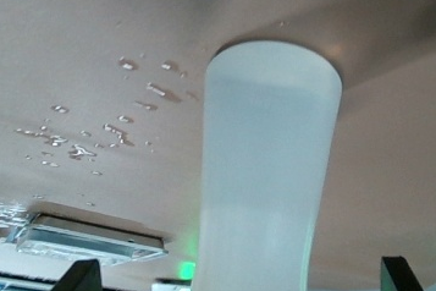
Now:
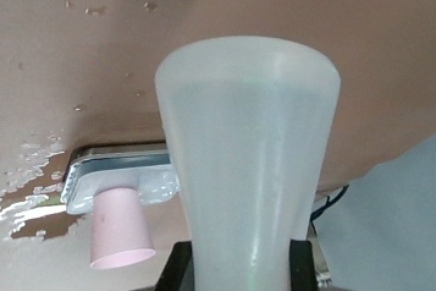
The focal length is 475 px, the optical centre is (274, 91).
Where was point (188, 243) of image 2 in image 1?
on the gripper
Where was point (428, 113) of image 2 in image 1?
[373, 276]
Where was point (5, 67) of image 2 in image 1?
out of view
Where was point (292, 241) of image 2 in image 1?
on the gripper
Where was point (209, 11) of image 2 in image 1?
[148, 185]
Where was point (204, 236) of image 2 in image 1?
moved
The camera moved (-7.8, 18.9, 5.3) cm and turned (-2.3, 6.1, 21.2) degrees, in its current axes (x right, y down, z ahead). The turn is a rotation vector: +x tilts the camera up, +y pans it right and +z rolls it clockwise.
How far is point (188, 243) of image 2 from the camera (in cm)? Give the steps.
Same point in image 1: it moves with the camera, so can't triangulate
Estimated depth ≈ 15.6 cm
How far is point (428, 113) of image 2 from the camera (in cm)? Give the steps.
Same point in image 1: (373, 276)
Lens distortion: small
With the camera's turn undone = (373, 276) rotated by (2.3, -6.1, -21.2) degrees = (376, 214)
Shift in y = 214 - 113 = 101 px
Pixels from centre = 214 - 91 = 123 px
Depth = (focal length * move down - pixels from centre * move ahead) / shift = (475 * 18.9 - 123 * 5.3) / 101 = (8977.5 - 651.9) / 101 = 8325.6 / 101 = 82.4 cm
